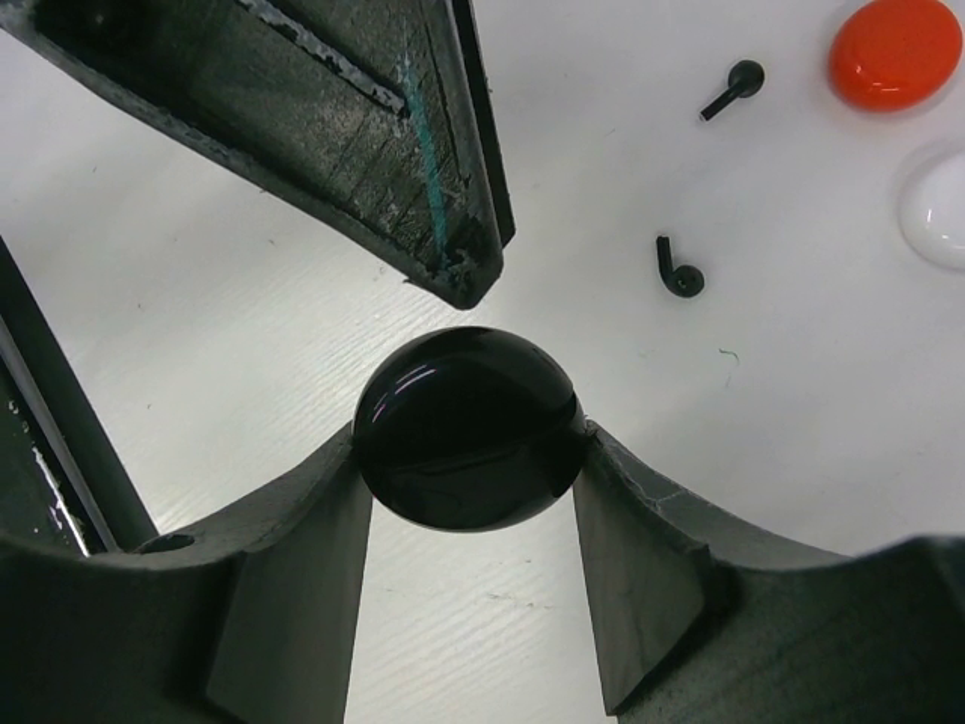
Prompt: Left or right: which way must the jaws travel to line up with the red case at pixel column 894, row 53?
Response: Hmm, right.

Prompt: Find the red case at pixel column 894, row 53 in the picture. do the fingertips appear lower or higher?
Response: The fingertips are lower in the picture.

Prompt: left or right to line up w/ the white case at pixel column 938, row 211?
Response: Hmm, right.

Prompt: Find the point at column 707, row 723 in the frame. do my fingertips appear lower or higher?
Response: The fingertips are higher in the frame.

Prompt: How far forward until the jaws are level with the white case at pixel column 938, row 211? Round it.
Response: About 12 cm along the axis.

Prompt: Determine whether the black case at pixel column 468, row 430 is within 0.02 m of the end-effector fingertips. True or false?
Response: false

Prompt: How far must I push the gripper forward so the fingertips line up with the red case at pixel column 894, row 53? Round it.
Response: 18 cm forward.

